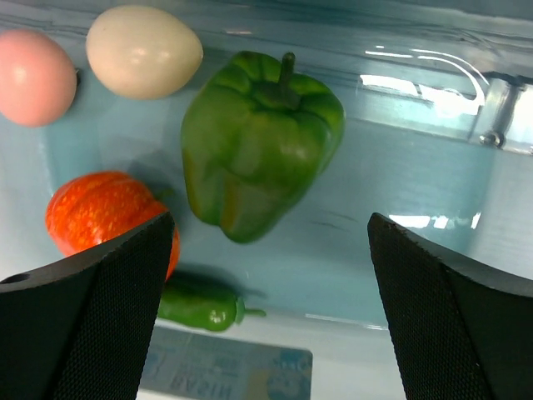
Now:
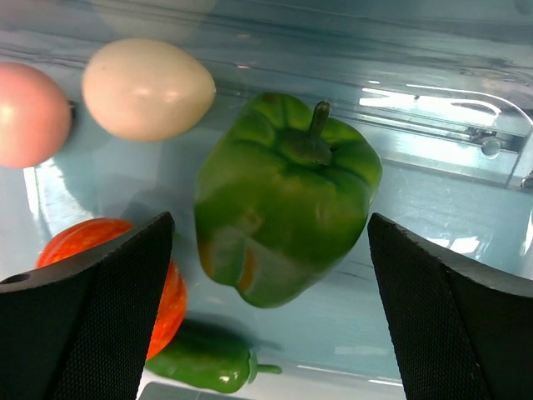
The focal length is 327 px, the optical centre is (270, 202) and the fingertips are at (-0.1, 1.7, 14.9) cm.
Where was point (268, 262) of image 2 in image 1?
[245, 193]
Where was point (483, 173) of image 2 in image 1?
[446, 130]
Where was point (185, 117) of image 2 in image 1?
[175, 77]
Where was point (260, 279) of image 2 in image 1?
[237, 212]
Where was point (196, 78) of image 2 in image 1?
[186, 41]
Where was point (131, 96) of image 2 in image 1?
[128, 55]
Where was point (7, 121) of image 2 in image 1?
[21, 81]
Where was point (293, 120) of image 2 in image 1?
[268, 74]
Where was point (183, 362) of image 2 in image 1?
[177, 304]
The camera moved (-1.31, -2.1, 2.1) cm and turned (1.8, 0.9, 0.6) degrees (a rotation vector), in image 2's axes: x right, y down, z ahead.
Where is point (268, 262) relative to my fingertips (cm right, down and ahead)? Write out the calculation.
Same point in image 1: (245, 193)
Lens distortion: small
Corrected for the turn = (245, 193) rotated by (-1.8, -0.9, -0.6) degrees = (240, 204)
Parallax in y = 204 - 262 = -58 px
Pixels from centre = 204 - 202 = 2 px
Depth = (focal length * move down - pixels from centre * move ahead) / parallax = (327 * (-2.1) - 2 * 2.1) / (-58) = (-686.7 - 4.2) / (-58) = -690.9 / (-58) = 11.9 cm
Right of the camera = (x - centre x) * depth / focal length = (268 - 270) * 11.9 / 327 = -0.1 cm
Down from the camera = (y - centre y) * depth / focal length = (262 - 202) * 11.9 / 327 = 2.2 cm
Offset = (right, down, depth) - fingertips = (-0.1, 2.2, 11.9) - (-0.1, 1.7, 14.9) = (0.0, 0.5, -3.0) cm
Between the fingers? no
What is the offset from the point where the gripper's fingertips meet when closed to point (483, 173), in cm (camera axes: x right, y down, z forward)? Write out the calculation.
Same point in image 1: (446, 130)
Lens distortion: small
Corrected for the turn = (446, 130) rotated by (-1.8, -0.9, -0.6) degrees = (438, 139)
Parallax in x = 438 - 483 = -45 px
Pixels from centre = 438 - 270 = 168 px
Depth = (focal length * move right - pixels from centre * move ahead) / parallax = (327 * (-1.31) - 168 * 2.1) / (-45) = (-428.37 - 352.8) / (-45) = -781.17 / (-45) = 17.4 cm
Right of the camera ≈ 11.5 cm
Down from the camera ≈ -1.5 cm
Offset = (right, down, depth) - fingertips = (11.5, -1.5, 17.4) - (-0.1, 1.7, 14.9) = (11.6, -3.2, 2.5) cm
Between the fingers? no
